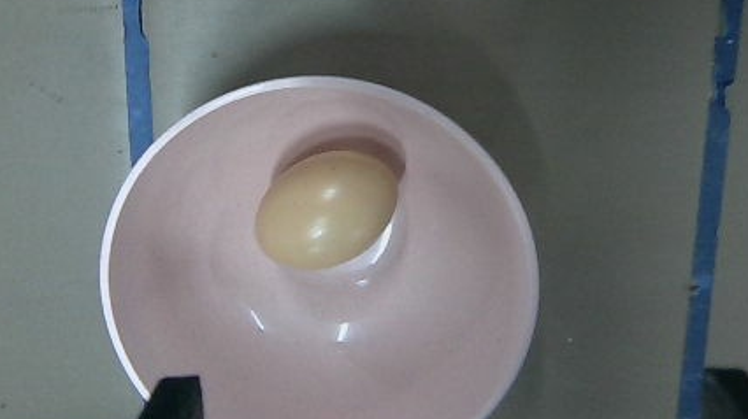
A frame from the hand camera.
Query: How far is the egg @ [329, 205] to the pink bowl @ [345, 379] (cm)? No need to be exact.
Result: 8 centimetres.
Query: From this vantage point, how far off is the pink bowl (cm)? No need to be exact.
Result: 32 centimetres.
Query: What's the egg's width (cm)? No need to be exact.
Result: 5 centimetres.
